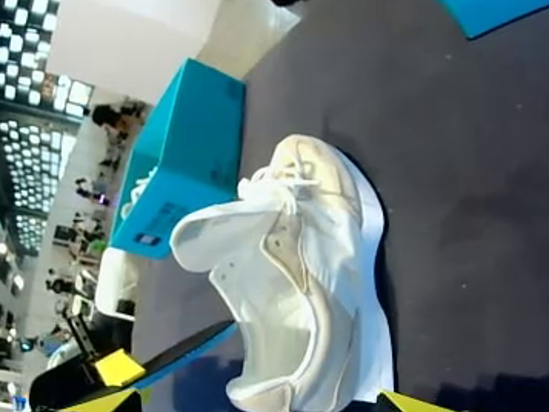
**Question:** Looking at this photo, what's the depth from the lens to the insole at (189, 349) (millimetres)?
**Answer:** 208 millimetres

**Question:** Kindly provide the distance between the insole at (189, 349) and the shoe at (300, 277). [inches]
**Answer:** 3.7 inches

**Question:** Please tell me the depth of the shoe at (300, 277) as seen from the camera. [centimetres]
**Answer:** 20.8 centimetres

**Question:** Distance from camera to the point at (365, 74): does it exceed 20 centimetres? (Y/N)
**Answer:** Y

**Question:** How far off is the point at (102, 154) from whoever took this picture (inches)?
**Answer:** 281.4 inches

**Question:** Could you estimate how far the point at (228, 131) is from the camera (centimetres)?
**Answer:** 58.0 centimetres

